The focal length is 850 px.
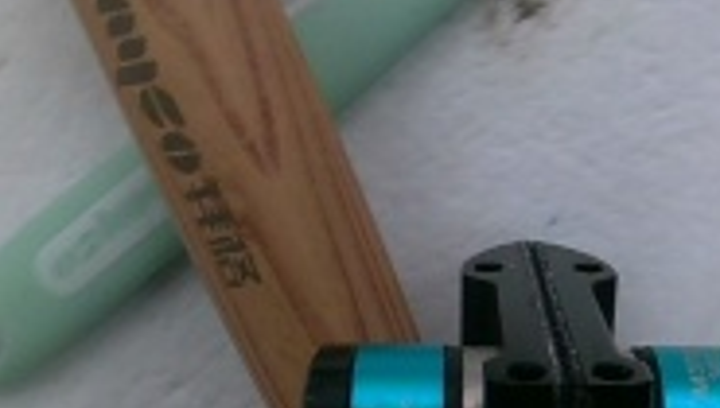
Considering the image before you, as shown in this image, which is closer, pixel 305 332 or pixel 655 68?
pixel 305 332

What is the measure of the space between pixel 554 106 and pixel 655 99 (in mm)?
14

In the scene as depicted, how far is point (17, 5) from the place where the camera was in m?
0.122

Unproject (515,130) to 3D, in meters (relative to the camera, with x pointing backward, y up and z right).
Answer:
(-0.115, 0.010, 0.021)

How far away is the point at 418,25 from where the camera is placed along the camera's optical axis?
0.371 ft

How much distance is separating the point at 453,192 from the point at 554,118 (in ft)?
0.056

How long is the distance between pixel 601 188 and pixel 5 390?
0.289 feet

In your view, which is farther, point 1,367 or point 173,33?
point 1,367

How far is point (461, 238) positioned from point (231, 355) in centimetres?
3.6

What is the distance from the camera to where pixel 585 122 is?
0.114m

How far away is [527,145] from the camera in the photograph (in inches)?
4.51

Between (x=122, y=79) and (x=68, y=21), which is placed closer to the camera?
(x=122, y=79)

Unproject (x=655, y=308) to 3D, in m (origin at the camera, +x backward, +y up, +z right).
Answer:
(-0.113, -0.015, 0.041)

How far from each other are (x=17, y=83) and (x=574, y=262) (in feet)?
0.261

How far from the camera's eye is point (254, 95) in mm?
98

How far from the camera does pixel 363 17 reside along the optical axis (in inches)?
4.48

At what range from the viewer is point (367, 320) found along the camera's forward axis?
0.294 ft

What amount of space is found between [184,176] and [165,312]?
29 millimetres

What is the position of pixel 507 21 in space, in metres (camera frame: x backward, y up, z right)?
(-0.114, 0.024, 0.020)

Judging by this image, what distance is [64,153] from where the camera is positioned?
121mm

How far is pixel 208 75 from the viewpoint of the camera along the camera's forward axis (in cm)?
9.7
